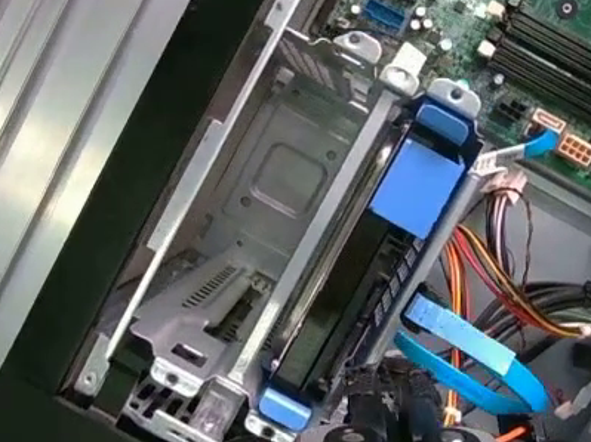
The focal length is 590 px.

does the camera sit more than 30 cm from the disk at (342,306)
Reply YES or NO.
NO
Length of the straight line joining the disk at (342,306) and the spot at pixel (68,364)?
Just about 8.6 cm.
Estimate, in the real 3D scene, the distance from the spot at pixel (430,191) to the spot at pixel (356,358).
Around 6.2 cm, point to point.
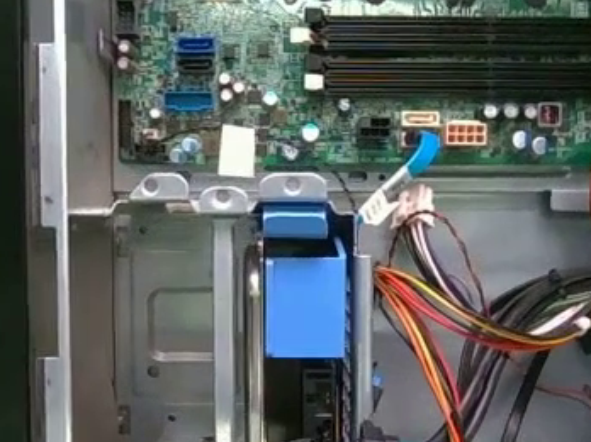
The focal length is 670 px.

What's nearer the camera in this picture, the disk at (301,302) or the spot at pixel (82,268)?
the disk at (301,302)
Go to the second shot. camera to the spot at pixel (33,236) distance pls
That's 15.9 cm.
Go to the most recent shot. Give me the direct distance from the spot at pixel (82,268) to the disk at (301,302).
Around 12.7 cm, point to point.
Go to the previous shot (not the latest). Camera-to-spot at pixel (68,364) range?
The depth is 18.7 cm.
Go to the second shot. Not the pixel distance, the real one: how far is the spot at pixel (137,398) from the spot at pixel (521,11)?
I'd say 26.3 cm.
